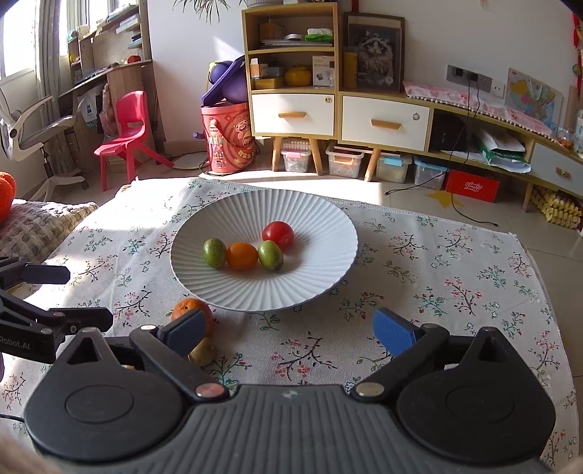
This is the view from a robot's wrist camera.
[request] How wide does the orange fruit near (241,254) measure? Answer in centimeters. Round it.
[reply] 4
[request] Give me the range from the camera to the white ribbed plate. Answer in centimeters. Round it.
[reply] 30
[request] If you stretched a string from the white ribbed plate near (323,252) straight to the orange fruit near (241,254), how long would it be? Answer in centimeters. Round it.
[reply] 9
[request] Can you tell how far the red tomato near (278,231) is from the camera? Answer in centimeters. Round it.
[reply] 32
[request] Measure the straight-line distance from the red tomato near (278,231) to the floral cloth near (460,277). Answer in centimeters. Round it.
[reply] 24
